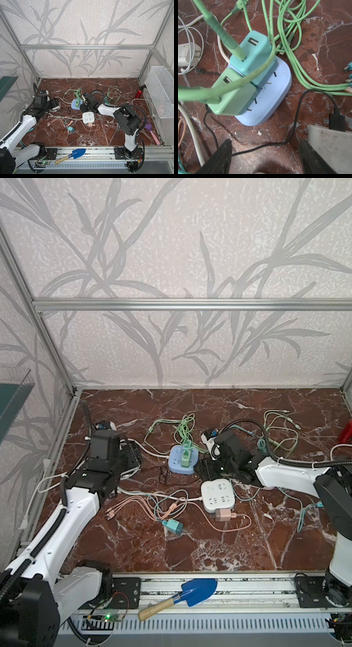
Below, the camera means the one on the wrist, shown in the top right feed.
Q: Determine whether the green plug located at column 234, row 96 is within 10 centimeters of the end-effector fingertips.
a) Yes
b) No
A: a
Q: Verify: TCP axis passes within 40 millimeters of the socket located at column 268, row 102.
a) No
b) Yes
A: b
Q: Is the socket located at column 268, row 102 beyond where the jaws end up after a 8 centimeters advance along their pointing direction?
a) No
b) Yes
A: a
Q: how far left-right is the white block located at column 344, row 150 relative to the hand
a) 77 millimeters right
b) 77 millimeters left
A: a
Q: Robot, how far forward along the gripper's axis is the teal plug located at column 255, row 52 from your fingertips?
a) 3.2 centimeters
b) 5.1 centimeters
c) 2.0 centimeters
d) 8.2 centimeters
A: a
